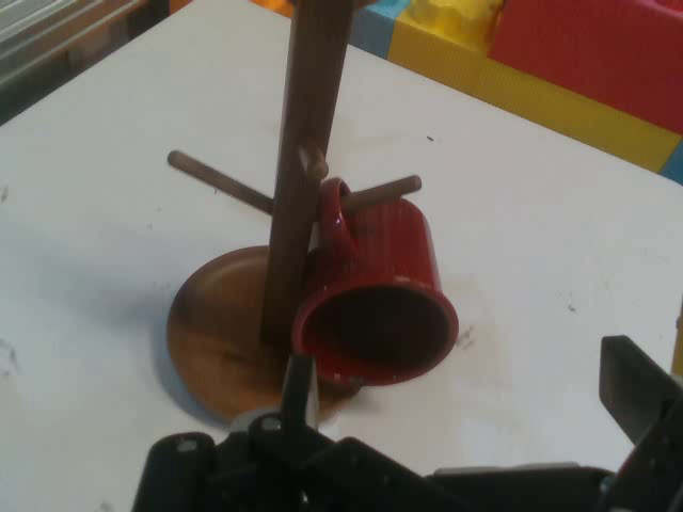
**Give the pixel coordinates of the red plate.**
I don't see any red plate in this image.

**In this photo, does the wooden mug tree at (303, 160) lie less than 20 centimetres from the point the shot was taken from?**
no

